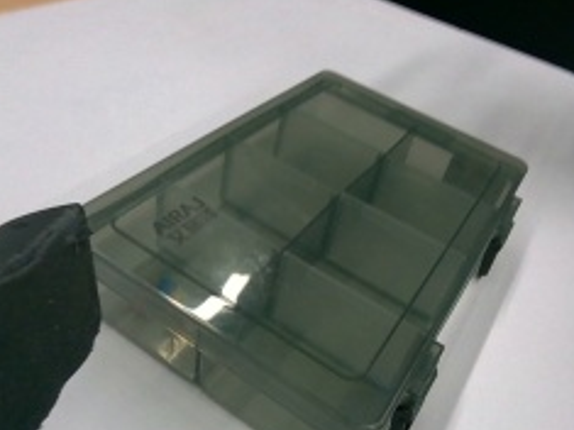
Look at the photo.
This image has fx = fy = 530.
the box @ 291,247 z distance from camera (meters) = 0.219
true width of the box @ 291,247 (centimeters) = 13.5
